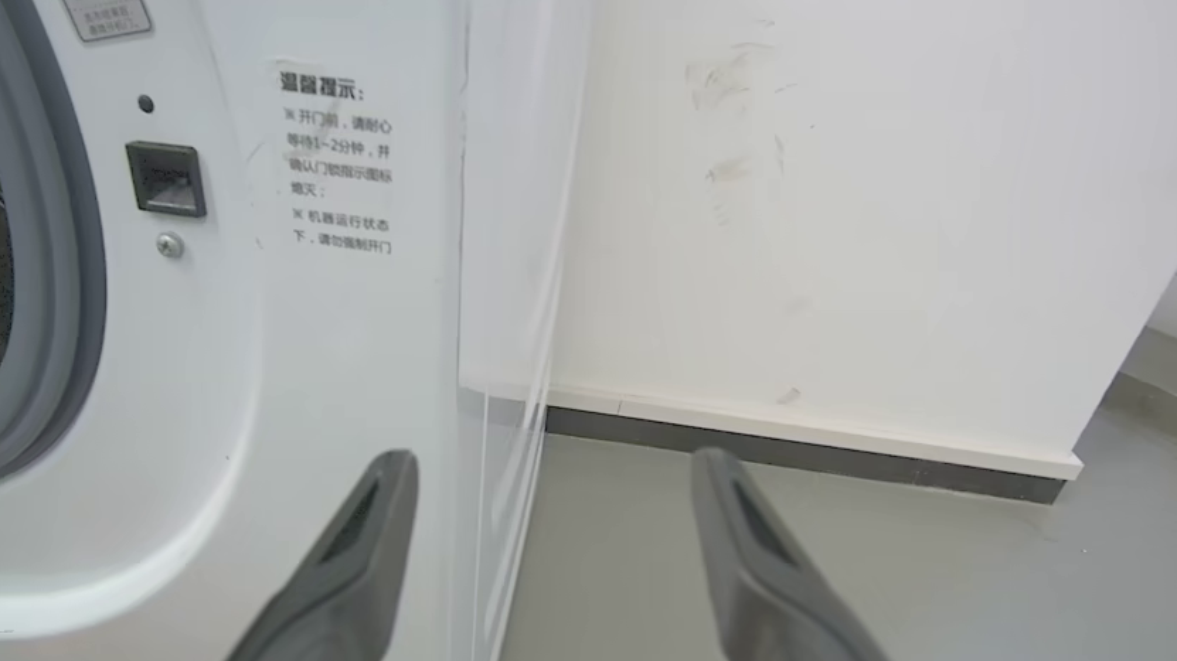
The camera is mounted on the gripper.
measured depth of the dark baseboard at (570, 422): 97 cm
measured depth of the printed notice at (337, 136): 19 cm
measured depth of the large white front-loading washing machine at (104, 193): 23 cm
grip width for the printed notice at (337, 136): 3 cm
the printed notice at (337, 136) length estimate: 5 cm
